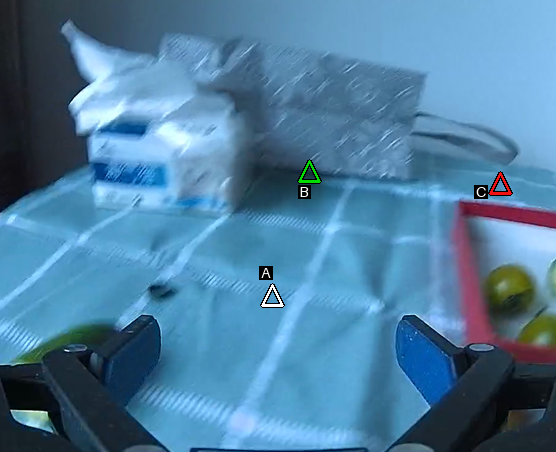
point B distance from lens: 0.480 m
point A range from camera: 0.287 m
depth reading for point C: 0.493 m
